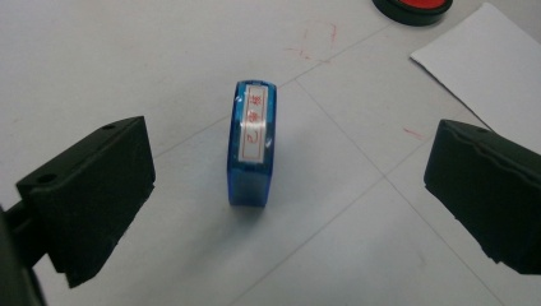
How far from the spot at pixel (271, 211) is the spot at pixel (255, 279), in mm? Tell me briefly. Answer: About 37 mm, straight-line.
Does the spot at pixel (255, 279) sit beyond the 200 mm mark from the camera? (Y/N) Answer: N
Give an estimate of the distance between the spot at pixel (14, 107) and the spot at pixel (443, 244). Use mm. Tell me briefly. Answer: Looks like 274 mm.
Is the spot at pixel (491, 14) or is the spot at pixel (271, 211) the farther one from the camera? Answer in a sentence. Answer: It's the spot at pixel (491, 14).
Distance of the spot at pixel (14, 107) from the lens, in mm? Tell me briefly. Answer: 172 mm.
